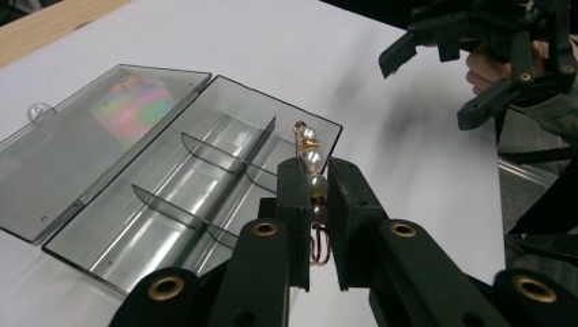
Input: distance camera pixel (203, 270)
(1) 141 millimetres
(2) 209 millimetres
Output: (2)
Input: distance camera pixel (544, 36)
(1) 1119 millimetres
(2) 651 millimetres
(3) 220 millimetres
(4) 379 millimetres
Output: (3)
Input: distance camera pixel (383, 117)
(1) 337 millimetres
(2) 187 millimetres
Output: (1)
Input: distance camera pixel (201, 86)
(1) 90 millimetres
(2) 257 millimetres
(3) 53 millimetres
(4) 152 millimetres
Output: (2)
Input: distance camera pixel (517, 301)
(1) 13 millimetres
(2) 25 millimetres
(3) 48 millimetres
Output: (3)
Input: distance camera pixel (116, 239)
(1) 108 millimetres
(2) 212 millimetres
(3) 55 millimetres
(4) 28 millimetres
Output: (2)
